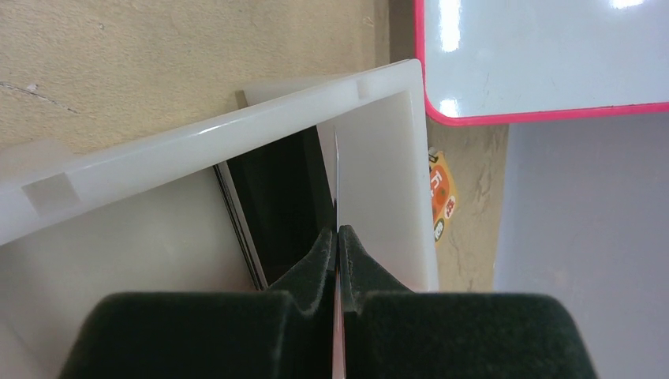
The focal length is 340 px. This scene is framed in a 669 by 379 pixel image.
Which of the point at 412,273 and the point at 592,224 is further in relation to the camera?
the point at 592,224

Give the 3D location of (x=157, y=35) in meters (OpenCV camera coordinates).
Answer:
(-0.075, -0.066, 0.139)

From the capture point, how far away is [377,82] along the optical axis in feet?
0.389

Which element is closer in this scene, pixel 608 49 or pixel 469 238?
pixel 608 49

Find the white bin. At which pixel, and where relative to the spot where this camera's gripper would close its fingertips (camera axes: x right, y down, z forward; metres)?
(206, 138), offset (-0.031, -0.029, -0.067)

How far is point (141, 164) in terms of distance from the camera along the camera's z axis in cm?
7.4

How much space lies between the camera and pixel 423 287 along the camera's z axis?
0.172m

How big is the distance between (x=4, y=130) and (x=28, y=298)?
6.2 cm

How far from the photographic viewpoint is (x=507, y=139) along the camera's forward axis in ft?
1.354

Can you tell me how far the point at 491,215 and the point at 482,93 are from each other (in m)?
0.246

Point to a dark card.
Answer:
[279, 197]

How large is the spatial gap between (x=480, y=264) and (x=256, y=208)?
34.3cm

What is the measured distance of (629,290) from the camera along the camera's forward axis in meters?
0.383

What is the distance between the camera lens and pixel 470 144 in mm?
344

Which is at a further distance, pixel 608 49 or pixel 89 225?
pixel 608 49

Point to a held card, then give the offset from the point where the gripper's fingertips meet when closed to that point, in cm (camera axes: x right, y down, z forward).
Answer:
(338, 194), offset (0.0, -1.6, 2.2)

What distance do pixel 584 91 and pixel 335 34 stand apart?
15.3cm

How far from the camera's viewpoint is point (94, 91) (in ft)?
0.420

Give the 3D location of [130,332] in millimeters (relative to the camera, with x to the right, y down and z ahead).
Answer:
(-20, 13, 32)

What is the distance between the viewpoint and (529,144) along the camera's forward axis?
42.6 cm
